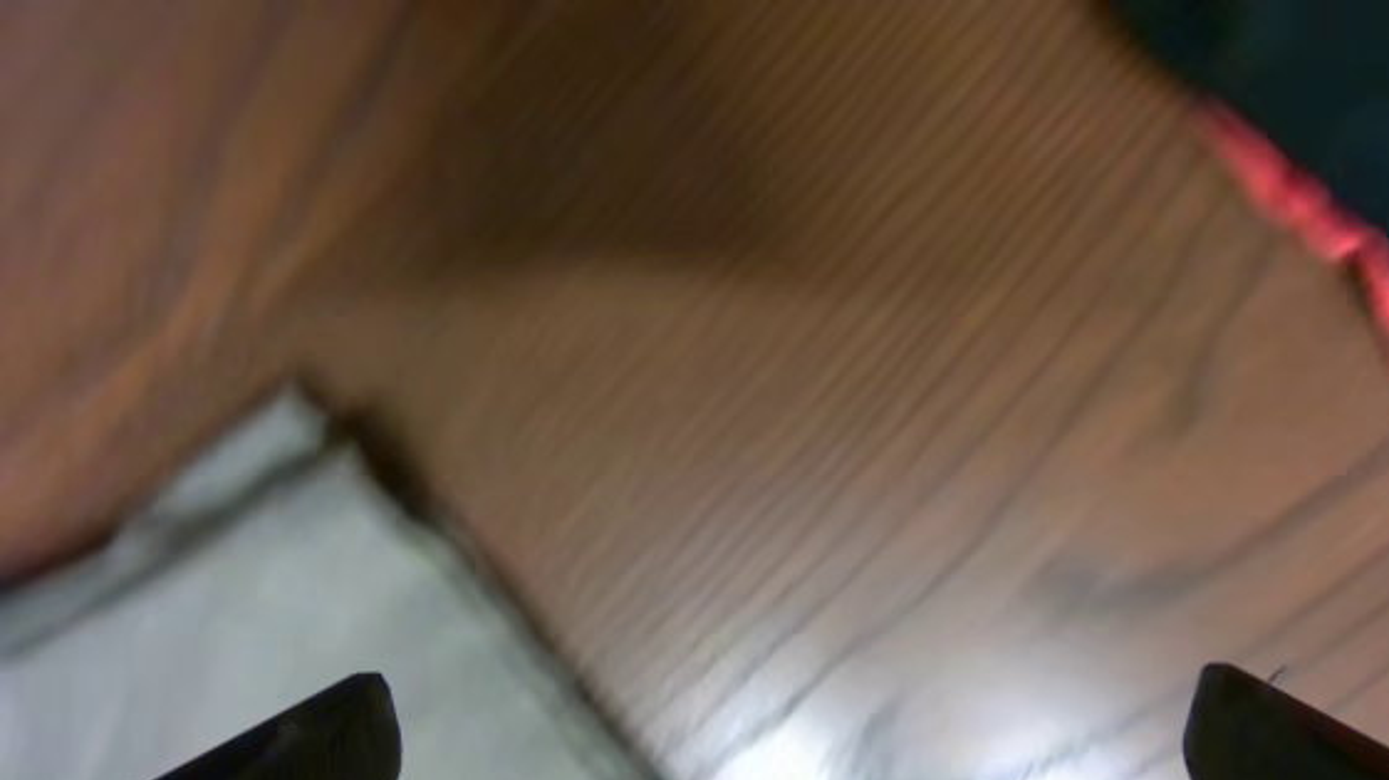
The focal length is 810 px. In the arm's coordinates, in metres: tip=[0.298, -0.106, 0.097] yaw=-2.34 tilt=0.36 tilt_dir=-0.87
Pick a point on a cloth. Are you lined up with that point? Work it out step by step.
Cloth: at (273, 585)
Going straight down, the gripper lands at: (770, 550)
Error right in the image ≈ -0.124 m
Error up in the image ≈ -0.009 m
Image right, in the arm's axes = (cos(yaw), sin(yaw)) = (cos(-2.34), sin(-2.34)) = (-0.696, -0.718)
Image up, in the arm's axes = (-sin(yaw), cos(yaw)) = (0.718, -0.696)
Move = error right × image right + error up × image up = -0.124 × (-0.696, -0.718) + (-0.009) × (0.718, -0.696) = (0.080, 0.095) m
New position = tip + move = (0.298, -0.106) + (0.080, 0.095) = (0.378, -0.011) m
Distance to move = √(0.080² + 0.095²) = 0.124 m
Lined up (within 0.02 m)? 0.124 ≥ 0.02, so no
